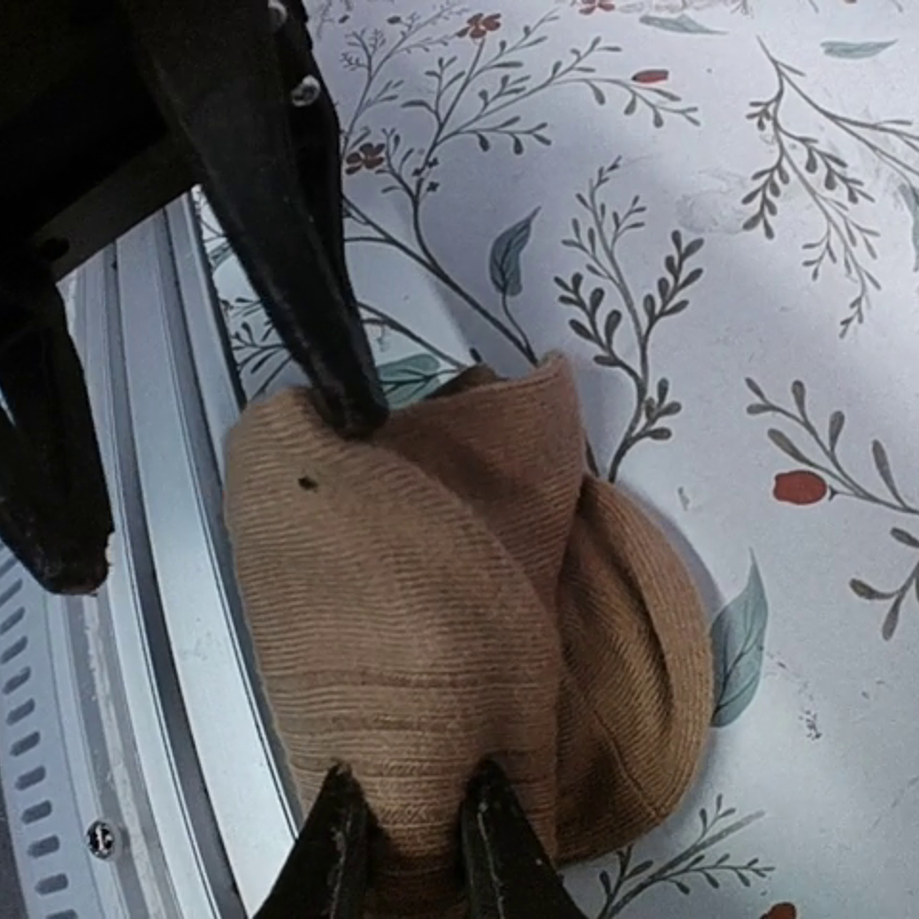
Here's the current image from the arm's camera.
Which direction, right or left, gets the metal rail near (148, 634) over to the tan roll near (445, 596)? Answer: right
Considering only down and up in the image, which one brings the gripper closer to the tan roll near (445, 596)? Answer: up
